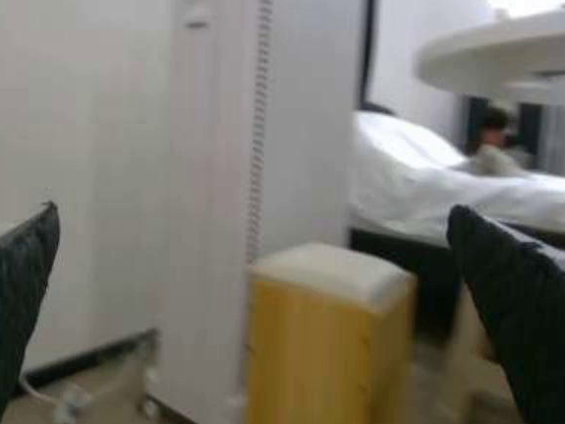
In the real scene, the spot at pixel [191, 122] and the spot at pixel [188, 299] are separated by 0.33 metres, point to point.
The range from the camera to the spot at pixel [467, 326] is 1.55 metres.
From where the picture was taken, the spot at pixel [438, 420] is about 1.52 metres away.
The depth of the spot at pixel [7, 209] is 1.23 metres.
